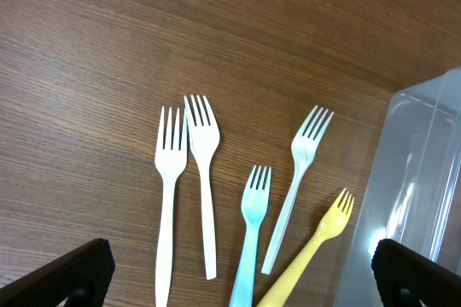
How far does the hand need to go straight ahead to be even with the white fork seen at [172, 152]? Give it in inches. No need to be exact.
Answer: 6 in
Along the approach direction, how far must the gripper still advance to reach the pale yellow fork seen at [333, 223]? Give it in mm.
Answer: 144 mm
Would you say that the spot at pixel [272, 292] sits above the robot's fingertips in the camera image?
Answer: No
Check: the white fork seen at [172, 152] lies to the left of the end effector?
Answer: Yes
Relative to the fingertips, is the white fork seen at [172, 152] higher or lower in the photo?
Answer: Higher
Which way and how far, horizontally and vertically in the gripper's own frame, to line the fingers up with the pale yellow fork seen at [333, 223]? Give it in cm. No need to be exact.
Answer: 9 cm right; 11 cm down
